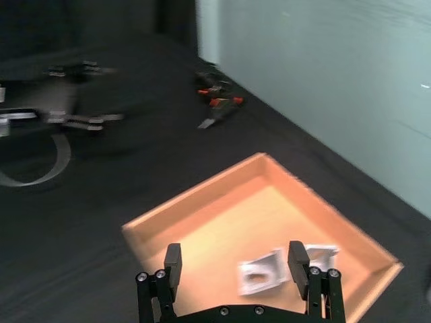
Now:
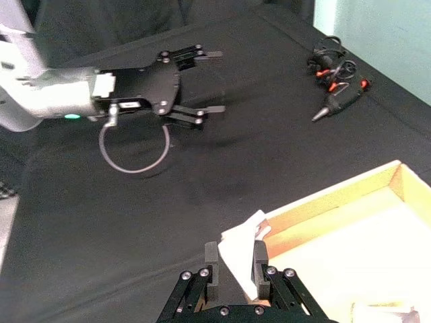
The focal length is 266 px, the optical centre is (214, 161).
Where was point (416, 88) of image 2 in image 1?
[280, 106]
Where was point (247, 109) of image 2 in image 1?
[144, 122]
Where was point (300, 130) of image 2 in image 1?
[191, 138]
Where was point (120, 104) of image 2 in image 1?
[13, 115]
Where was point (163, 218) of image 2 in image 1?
[66, 226]
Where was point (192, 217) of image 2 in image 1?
[96, 221]
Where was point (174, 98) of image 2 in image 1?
[72, 109]
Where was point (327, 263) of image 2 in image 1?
[217, 237]
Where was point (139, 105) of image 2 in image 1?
[33, 116]
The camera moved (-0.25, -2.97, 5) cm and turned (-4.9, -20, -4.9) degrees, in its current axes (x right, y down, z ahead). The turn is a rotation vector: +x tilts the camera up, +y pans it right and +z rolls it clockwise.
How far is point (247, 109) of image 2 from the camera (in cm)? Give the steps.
Match in image 1: (144, 122)
Lens distortion: small
With the camera's turn undone = (144, 122) rotated by (4.9, 20, 4.9) degrees = (243, 98)
Disparity in y = 98 - 109 = -11 px
Pixels from centre = 98 - 161 = -63 px
Depth = (focal length · move down - pixels from centre · move ahead) / disparity = (266 · (-2.97) - (-63) · 5) / (-11) = (-790.02 - (-315)) / (-11) = -475.02 / (-11) = 43.2 cm
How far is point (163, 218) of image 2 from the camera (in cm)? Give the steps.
Match in image 1: (66, 226)
Lens distortion: small
With the camera's turn undone = (66, 226) rotated by (4.9, 20, 4.9) degrees = (169, 189)
Disparity in y = 189 - 218 = -29 px
Pixels from centre = 189 - 161 = 28 px
Depth = (focal length · move down - pixels from centre · move ahead) / disparity = (266 · (-2.97) - 28 · 5) / (-29) = (-790.02 - 140) / (-29) = -930.02 / (-29) = 32.1 cm
